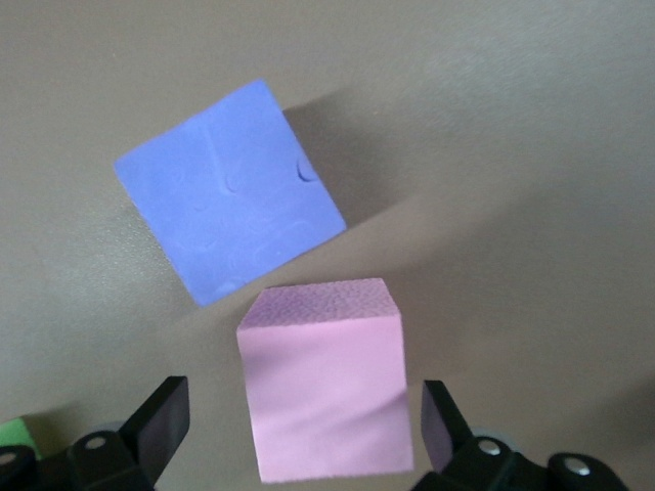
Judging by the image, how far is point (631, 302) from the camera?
20.3 cm

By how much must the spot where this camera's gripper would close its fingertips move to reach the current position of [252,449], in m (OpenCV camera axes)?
(-0.032, 0.046, 0.050)

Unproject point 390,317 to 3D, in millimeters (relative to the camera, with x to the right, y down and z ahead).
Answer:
(21, 24, 139)

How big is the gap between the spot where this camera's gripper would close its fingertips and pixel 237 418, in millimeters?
67

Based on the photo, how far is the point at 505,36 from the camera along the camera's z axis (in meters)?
0.18

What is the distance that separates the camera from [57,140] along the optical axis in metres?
0.19

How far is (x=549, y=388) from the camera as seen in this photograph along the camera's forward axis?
0.21 m

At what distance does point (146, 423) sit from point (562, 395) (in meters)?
0.20

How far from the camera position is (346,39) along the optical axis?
7.19 inches

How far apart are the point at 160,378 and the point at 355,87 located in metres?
0.18

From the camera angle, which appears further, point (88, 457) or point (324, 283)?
point (324, 283)

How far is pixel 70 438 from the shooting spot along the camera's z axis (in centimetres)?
21.2

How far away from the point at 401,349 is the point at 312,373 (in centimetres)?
3.3

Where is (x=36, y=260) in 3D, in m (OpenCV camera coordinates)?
(-0.148, 0.005, 0.197)

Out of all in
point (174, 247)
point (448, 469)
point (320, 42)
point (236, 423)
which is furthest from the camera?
point (236, 423)

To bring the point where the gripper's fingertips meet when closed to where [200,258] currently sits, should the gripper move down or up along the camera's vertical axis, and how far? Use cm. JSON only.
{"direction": "up", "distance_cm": 5.9}

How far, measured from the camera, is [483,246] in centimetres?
19.8

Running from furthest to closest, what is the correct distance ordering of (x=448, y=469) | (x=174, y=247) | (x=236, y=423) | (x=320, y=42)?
(x=236, y=423)
(x=320, y=42)
(x=174, y=247)
(x=448, y=469)

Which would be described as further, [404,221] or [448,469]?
[404,221]

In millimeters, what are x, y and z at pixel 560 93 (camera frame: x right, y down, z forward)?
(109, -74, 187)

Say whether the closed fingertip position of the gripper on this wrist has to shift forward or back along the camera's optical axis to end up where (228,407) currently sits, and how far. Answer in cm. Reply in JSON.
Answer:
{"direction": "forward", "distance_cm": 4.6}

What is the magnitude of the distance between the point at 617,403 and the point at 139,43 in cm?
30.3

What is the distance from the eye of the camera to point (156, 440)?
122mm

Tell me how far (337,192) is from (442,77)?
0.240ft

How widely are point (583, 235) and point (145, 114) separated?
0.22 meters

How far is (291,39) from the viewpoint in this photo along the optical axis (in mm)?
182
